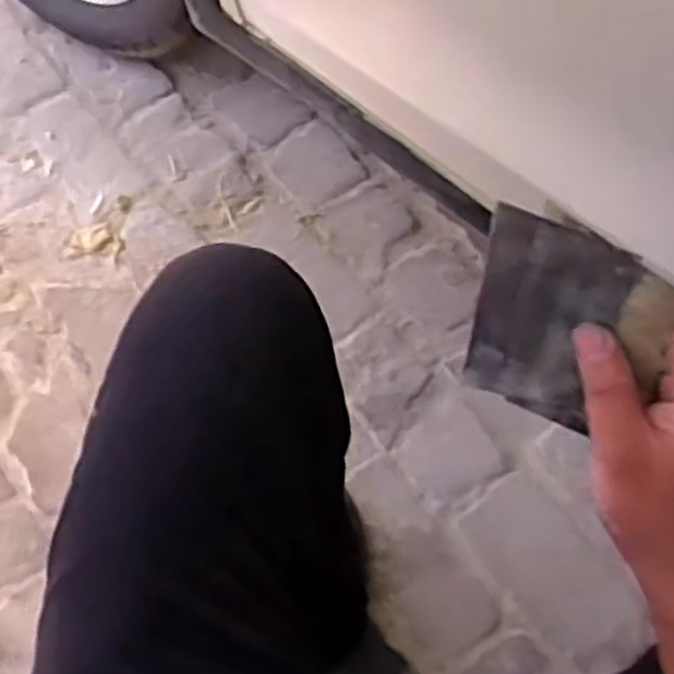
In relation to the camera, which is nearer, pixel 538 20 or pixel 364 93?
pixel 538 20

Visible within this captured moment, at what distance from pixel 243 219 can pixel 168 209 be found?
0.352ft

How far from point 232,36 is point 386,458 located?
0.53m

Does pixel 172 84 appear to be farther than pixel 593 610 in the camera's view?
Yes

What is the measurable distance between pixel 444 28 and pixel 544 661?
2.144 feet

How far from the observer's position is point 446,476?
3.411ft

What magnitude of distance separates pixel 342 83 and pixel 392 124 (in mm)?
74

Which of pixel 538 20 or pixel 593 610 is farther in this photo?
pixel 593 610

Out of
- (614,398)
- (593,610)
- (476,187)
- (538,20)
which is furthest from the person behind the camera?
(593,610)

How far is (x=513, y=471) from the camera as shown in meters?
1.02

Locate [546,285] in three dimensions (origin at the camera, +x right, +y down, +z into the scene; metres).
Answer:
(0.107, -0.026, 0.442)

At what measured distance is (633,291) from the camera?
0.42 m

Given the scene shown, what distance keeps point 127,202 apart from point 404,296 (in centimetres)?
42.1

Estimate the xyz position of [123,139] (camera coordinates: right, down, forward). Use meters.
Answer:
(-0.313, -0.291, 1.279)

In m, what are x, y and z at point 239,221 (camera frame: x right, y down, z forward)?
(-0.136, -0.160, 1.212)

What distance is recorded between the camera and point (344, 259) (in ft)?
3.88

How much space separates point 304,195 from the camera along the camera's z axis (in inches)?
48.39

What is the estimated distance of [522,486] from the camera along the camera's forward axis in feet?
3.33

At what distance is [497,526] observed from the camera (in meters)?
0.99

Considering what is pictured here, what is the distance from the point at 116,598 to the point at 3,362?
0.66 m

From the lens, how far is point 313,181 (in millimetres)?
1238

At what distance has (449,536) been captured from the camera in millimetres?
991

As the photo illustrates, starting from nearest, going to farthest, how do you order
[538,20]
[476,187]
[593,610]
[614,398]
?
[614,398]
[538,20]
[476,187]
[593,610]
